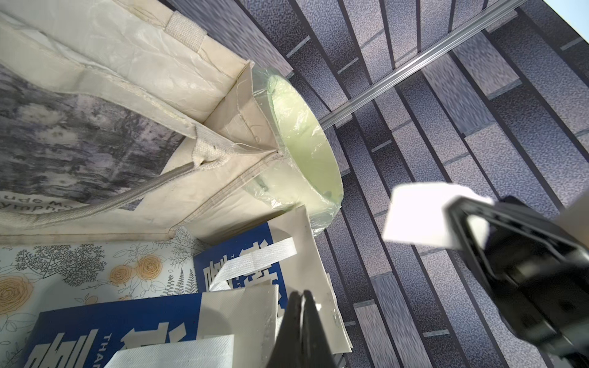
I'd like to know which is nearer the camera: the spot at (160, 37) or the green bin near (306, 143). the spot at (160, 37)
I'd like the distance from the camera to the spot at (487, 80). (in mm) 613 millimeters
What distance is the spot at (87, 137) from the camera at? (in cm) 19.8 centimeters
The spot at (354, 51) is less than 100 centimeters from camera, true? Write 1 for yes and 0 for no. 1
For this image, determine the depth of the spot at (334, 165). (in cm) 51.0 centimeters
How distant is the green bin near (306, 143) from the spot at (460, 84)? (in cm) 53.3 centimeters
